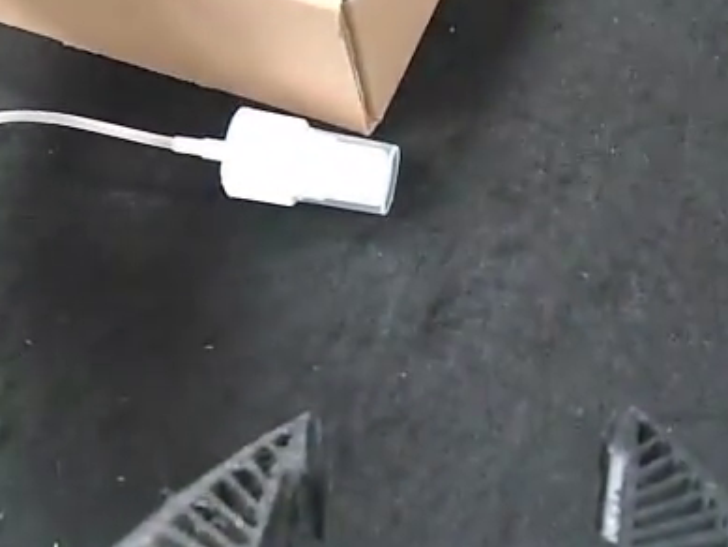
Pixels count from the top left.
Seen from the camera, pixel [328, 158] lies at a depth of 21.4 cm.
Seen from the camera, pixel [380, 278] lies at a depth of 21.1 cm.
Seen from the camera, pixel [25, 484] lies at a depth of 20.3 cm.
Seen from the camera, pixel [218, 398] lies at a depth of 20.5 cm.
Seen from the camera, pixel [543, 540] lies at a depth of 18.4 cm.
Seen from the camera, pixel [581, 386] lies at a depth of 19.6 cm.
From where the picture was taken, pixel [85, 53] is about 24.9 cm away.
